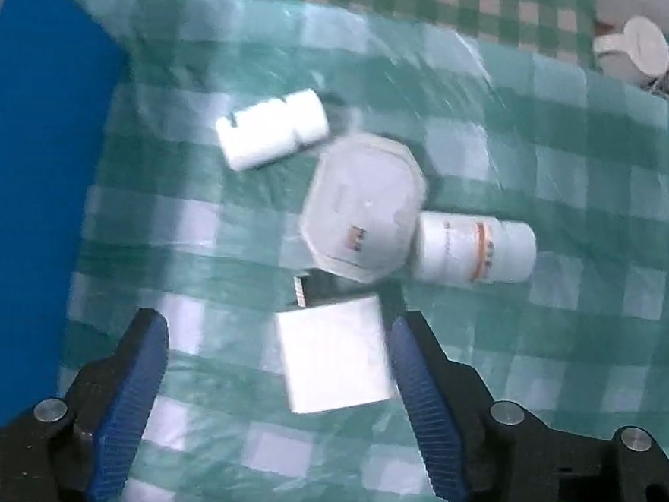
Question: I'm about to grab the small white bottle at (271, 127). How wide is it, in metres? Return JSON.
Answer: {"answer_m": 0.028}

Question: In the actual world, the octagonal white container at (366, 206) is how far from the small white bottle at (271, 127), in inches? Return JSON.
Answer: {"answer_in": 2.2}

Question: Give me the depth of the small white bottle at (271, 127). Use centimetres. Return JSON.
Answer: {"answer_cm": 21.5}

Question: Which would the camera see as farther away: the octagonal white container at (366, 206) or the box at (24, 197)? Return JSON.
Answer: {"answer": "octagonal white container"}

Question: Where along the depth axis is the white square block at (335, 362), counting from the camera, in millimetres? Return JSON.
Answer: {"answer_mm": 202}

